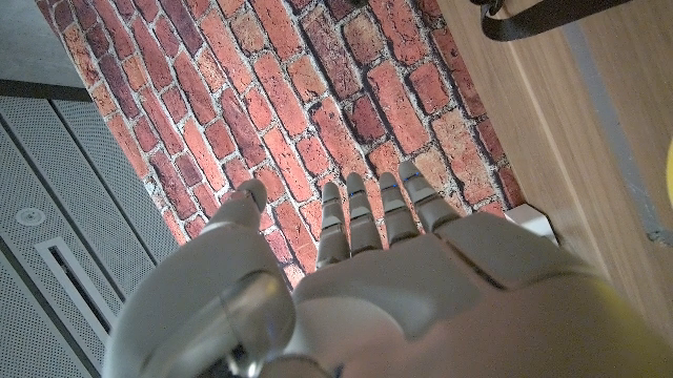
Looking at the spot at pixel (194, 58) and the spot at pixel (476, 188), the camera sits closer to the spot at pixel (476, 188).
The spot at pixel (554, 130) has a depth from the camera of 29.4 centimetres.
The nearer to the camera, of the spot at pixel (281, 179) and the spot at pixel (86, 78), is the spot at pixel (281, 179).
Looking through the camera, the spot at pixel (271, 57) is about 52.0 centimetres away.
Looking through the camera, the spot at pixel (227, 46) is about 54.9 centimetres away.
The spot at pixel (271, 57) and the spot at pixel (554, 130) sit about 51.5 centimetres from each other.
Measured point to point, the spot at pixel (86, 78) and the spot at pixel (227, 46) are 48.4 centimetres apart.
